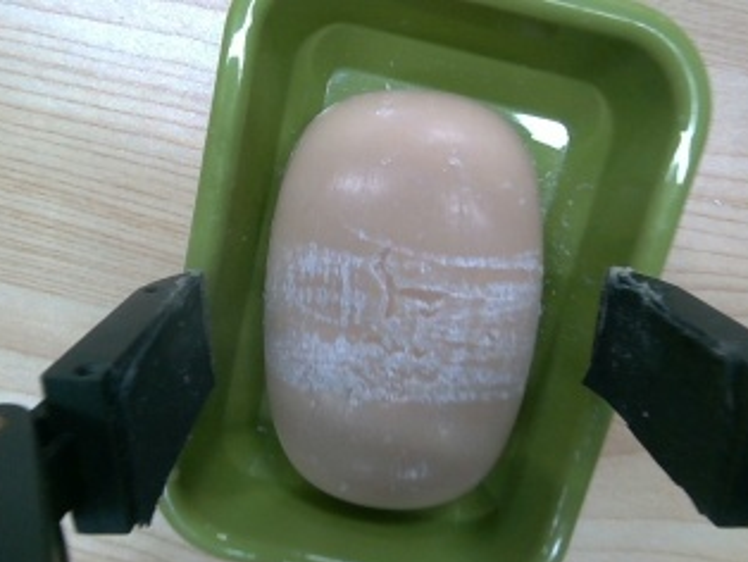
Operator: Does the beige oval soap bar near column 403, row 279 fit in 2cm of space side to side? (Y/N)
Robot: N
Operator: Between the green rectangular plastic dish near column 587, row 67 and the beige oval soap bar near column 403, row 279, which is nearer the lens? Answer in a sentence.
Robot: Of the beige oval soap bar near column 403, row 279 and the green rectangular plastic dish near column 587, row 67, the one in front from the camera's view is the beige oval soap bar.
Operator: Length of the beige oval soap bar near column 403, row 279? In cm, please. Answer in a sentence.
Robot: The maximum extent of the beige oval soap bar near column 403, row 279 is roughly 7.0cm.
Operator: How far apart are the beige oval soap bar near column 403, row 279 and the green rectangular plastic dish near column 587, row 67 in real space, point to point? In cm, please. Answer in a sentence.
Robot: As the crow flies, the beige oval soap bar near column 403, row 279 to the green rectangular plastic dish near column 587, row 67 is 6.6cm.
